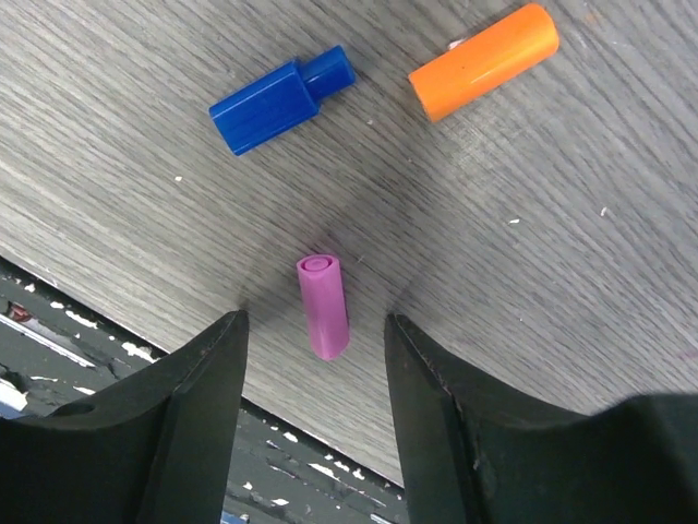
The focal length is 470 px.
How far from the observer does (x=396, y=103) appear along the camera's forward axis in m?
0.117

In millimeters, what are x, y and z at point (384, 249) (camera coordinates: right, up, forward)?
(10, 4, 137)

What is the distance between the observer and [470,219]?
0.132m

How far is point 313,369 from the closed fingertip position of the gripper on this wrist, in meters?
0.020

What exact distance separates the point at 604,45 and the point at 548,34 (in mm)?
19

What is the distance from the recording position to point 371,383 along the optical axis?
16.3 centimetres

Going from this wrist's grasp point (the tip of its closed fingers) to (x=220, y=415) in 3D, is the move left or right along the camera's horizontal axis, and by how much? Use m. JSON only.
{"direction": "left", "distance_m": 0.018}

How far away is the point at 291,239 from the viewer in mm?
135

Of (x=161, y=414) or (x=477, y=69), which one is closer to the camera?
(x=161, y=414)

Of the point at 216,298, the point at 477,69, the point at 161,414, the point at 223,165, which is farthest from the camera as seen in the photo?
the point at 216,298

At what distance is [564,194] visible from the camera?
0.129 metres

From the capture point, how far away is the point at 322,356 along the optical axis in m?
0.146

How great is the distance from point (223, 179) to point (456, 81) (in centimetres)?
6.4

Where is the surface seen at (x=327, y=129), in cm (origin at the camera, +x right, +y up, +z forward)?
(-0.6, 3.4, 12.0)

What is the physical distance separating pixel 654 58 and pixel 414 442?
0.337 ft

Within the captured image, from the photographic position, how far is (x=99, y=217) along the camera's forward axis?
5.20 inches

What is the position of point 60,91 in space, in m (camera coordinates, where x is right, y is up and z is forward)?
(-0.073, 0.043, 0.115)

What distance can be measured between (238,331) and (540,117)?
0.097 meters

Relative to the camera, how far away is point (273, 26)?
108 mm

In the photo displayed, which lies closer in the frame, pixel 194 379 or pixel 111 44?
pixel 194 379

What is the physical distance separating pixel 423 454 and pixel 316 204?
69 millimetres

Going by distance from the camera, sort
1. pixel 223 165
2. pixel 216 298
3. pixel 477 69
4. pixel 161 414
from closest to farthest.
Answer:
pixel 161 414 < pixel 477 69 < pixel 223 165 < pixel 216 298

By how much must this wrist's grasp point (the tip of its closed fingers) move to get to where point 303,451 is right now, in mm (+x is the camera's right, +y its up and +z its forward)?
(-6, -53, 32)

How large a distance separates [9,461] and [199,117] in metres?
0.096

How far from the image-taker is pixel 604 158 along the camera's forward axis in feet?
0.406

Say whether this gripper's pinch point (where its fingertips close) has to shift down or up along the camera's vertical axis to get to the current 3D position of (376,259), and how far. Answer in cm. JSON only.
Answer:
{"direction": "up", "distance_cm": 2.1}
